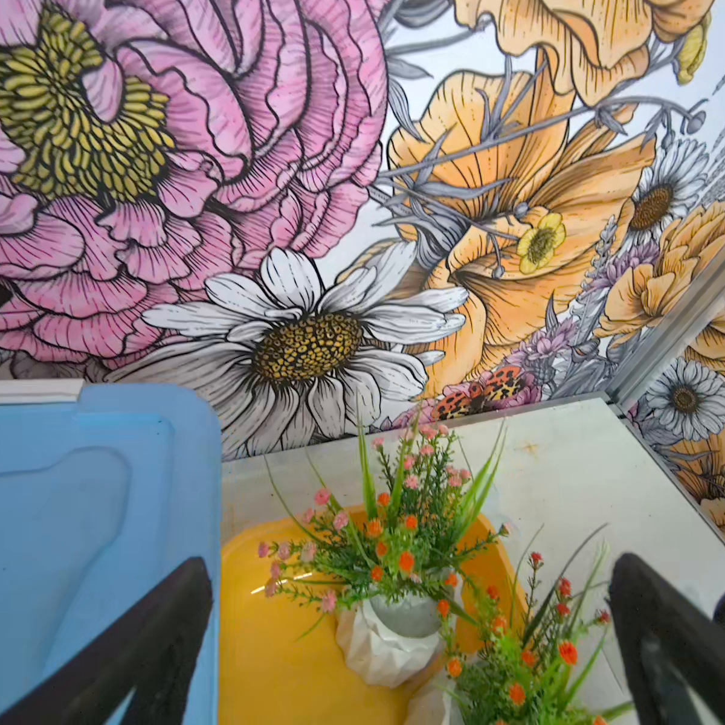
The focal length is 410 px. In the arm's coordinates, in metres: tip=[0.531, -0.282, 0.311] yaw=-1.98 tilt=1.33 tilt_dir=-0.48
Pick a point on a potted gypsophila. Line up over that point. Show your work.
Potted gypsophila: at (386, 557)
Spot straight below the gripper: (332, 699)
Offset right in the picture ≈ 0.029 m
Offset up in the picture ≈ 0.074 m
Picture right, in the arm's axes = (cos(yaw), sin(yaw)) = (cos(-1.98), sin(-1.98)) = (-0.398, -0.917)
Picture up, in the arm's axes = (-sin(yaw), cos(yaw)) = (0.917, -0.398)
Move = offset right · picture right + offset up · picture up = 0.029 · (-0.398, -0.917) + 0.074 · (0.917, -0.398) = (0.056, -0.056) m
New position = tip + move = (0.531, -0.282) + (0.056, -0.056) = (0.587, -0.338) m
Length of the move = √(0.056² + (-0.056)²) = 0.079 m
Lined up already (within 0.02 m)? 0.079 ≥ 0.02, so no
